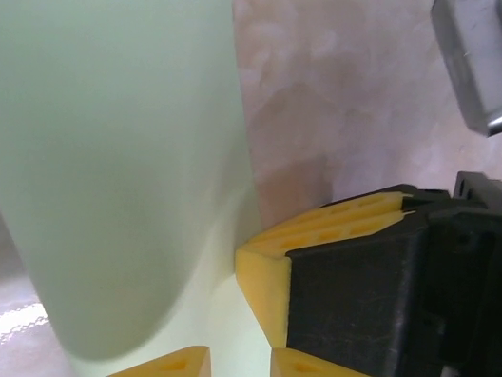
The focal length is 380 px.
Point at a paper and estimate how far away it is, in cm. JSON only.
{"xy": [103, 158], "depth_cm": 11.3}
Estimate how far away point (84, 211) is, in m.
0.115
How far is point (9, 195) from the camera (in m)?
0.103
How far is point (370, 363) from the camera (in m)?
0.104
